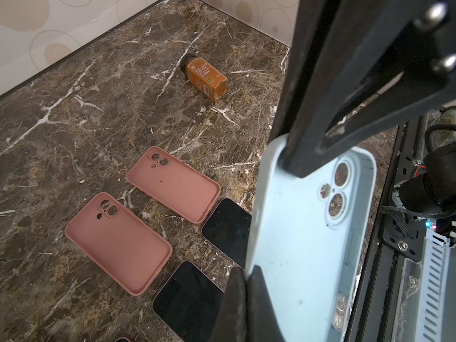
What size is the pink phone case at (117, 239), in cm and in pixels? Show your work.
Real span ≈ 15.1 cm
Edges: (82, 209), (157, 274)
Apparent span = sqrt((157 - 82)^2 + (274 - 209)^2) = 99 px
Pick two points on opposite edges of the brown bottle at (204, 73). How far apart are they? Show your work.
Real span ≈ 5.2 cm
Edges: (195, 85), (211, 65)
Apparent span = sqrt((211 - 195)^2 + (85 - 65)^2) = 26 px
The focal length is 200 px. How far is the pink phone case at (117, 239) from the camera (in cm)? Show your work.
Distance = focal length * real span / apparent span = 200 * 15.1 / 99 = 30.5 cm
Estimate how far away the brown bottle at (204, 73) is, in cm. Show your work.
Distance = focal length * real span / apparent span = 200 * 5.2 / 26 = 40.0 cm
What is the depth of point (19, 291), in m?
0.262
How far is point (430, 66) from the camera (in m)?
0.071
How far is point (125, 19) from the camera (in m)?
0.542
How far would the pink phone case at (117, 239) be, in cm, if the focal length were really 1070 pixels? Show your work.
Distance = focal length * real span / apparent span = 1070 * 15.1 / 99 = 163.2 cm
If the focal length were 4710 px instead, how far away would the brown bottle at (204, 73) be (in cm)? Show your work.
Distance = focal length * real span / apparent span = 4710 * 5.2 / 26 = 942.0 cm
